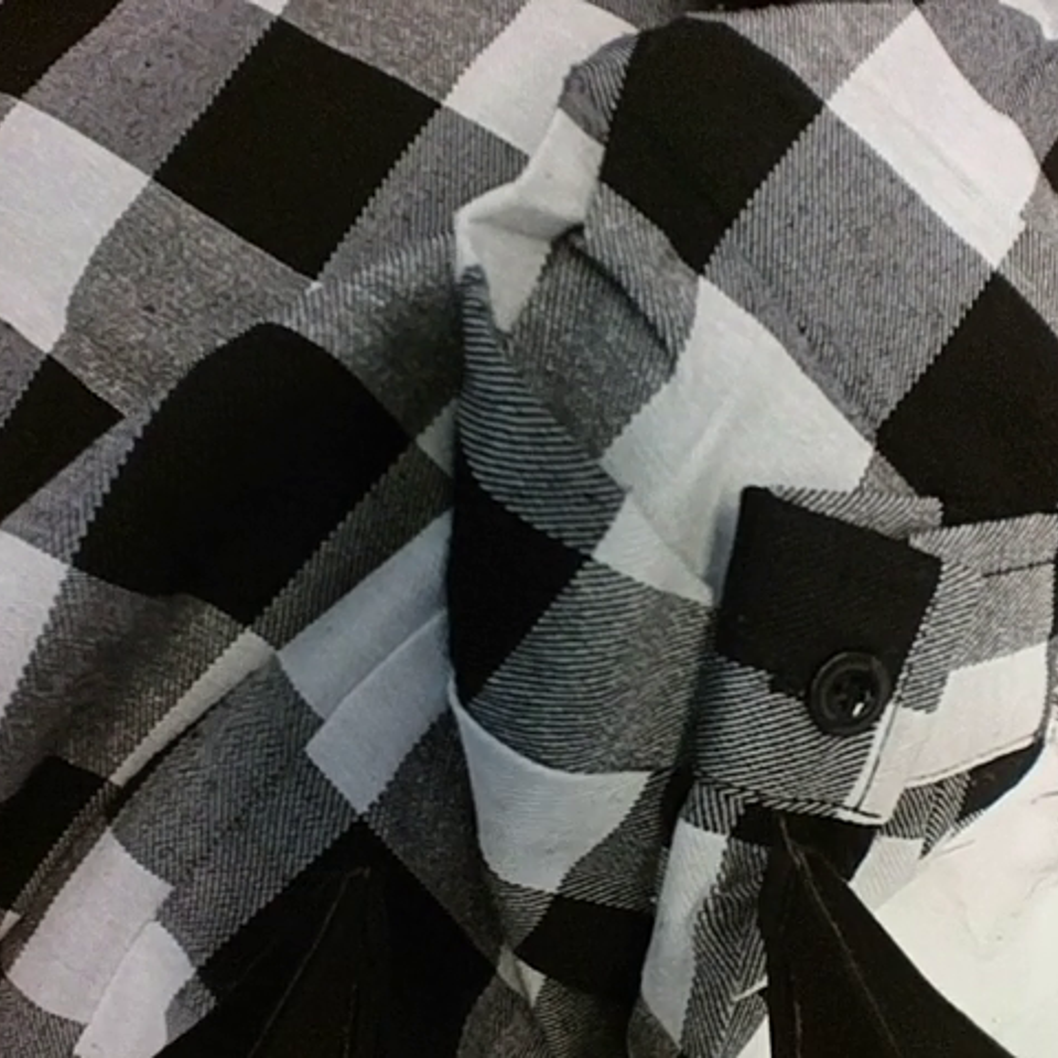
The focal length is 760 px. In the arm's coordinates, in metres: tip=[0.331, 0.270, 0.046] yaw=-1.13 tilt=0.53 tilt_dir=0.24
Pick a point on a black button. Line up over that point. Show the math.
Black button: pixel (854, 684)
Spot straight below the gripper: (545, 874)
Error right in the image ~ 0.041 m
Error up in the image ~ 0.029 m
Image right, in the arm's axes = (cos(yaw), sin(yaw)) = (cos(-1.13), sin(-1.13)) = (0.427, -0.904)
Image up, in the arm's axes = (-sin(yaw), cos(yaw)) = (0.904, 0.427)
Move = error right * image right + error up * image up = 0.041 * (0.427, -0.904) + 0.029 * (0.904, 0.427) = (0.044, -0.025) m
New position = tip + move = (0.331, 0.270) + (0.044, -0.025) = (0.375, 0.245) m
Length of the move = sqrt(0.044**2 + (-0.025)**2) = 0.051 m
Lined up already (within 0.02 m)? 0.051 >= 0.02, so no
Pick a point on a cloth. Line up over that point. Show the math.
Cloth: pixel (470, 461)
Spot straight below the gripper: (545, 874)
Error right in the image ~ -0.010 m
Error up in the image ~ 0.060 m
Image right, in the arm's axes = (cos(yaw), sin(yaw)) = (cos(-1.13), sin(-1.13)) = (0.427, -0.904)
Image up, in the arm's axes = (-sin(yaw), cos(yaw)) = (0.904, 0.427)
Move = error right * image right + error up * image up = -0.010 * (0.427, -0.904) + 0.060 * (0.904, 0.427) = (0.050, 0.035) m
New position = tip + move = (0.331, 0.270) + (0.050, 0.035) = (0.381, 0.305) m
Length of the move = sqrt(0.050**2 + 0.035**2) = 0.061 m
Lined up already (within 0.02 m)? 0.061 >= 0.02, so no
